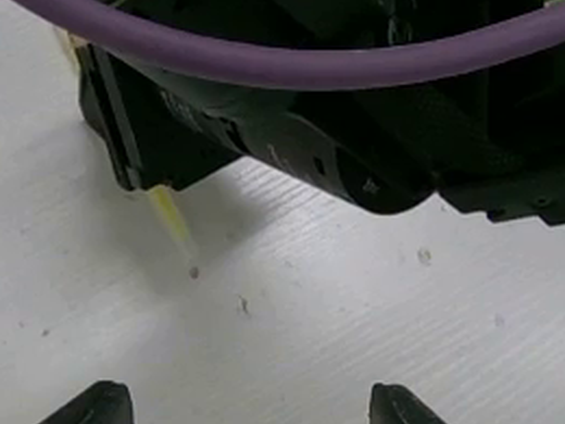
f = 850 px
the spot at pixel (68,70) distance to camera: 40.8 centimetres
the spot at pixel (448,92) camera distance: 19.5 centimetres
range to the spot at pixel (383,329): 38.2 centimetres
lens-to-spot at pixel (427,94) distance: 19.6 centimetres
depth reading for the spot at pixel (424,188): 24.5 centimetres
the spot at pixel (498,59) distance from viewpoint: 17.0 centimetres
the spot at pixel (250,381) camera distance: 36.5 centimetres
